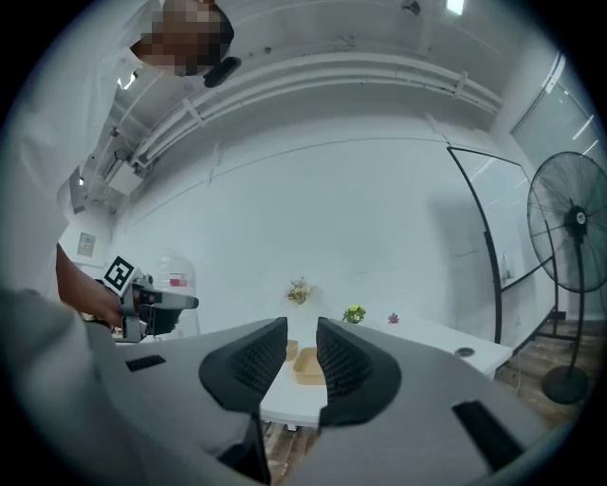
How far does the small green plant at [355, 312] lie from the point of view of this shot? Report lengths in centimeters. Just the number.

64.5

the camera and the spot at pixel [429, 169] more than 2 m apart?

no

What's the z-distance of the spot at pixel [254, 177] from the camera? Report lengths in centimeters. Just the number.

116.6

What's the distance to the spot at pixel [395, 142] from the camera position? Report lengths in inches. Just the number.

40.0

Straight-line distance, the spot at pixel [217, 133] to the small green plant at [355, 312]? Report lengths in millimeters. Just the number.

2654

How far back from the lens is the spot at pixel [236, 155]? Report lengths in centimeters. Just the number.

132.4

